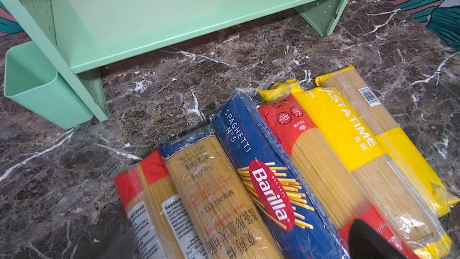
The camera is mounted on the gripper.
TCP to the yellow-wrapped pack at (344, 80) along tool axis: 33.1 centimeters
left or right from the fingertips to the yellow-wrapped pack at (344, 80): Right
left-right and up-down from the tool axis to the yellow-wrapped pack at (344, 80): Right 20.4 centimeters, down 5.7 centimeters
